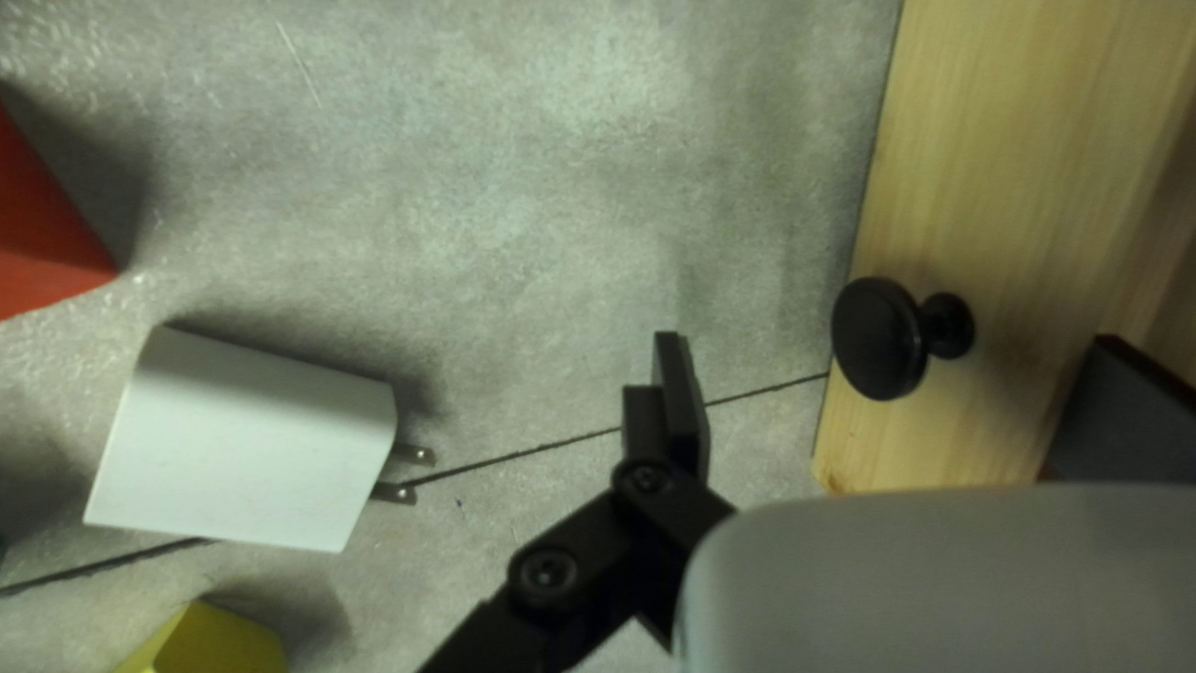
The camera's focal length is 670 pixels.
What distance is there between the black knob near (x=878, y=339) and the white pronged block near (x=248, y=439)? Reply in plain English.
About 150 mm apart.

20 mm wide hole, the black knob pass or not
No

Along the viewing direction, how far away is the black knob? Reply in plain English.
It's about 173 mm away.

